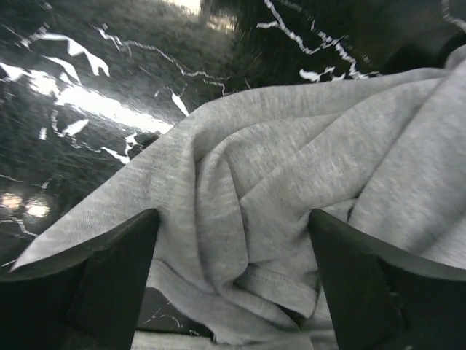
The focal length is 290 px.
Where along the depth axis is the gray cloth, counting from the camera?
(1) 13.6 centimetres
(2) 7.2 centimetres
(1)
